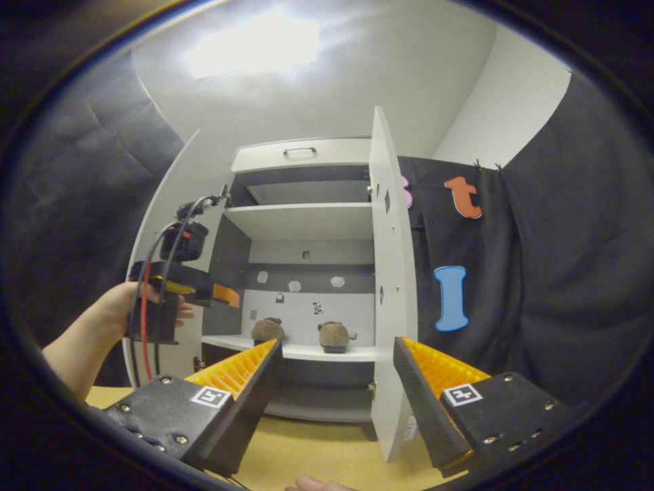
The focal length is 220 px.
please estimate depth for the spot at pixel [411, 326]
8.4 inches
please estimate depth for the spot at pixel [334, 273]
31.7 inches
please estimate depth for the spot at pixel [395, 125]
72.5 inches
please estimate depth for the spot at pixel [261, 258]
33.8 inches
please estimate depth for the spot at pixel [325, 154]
26.8 inches
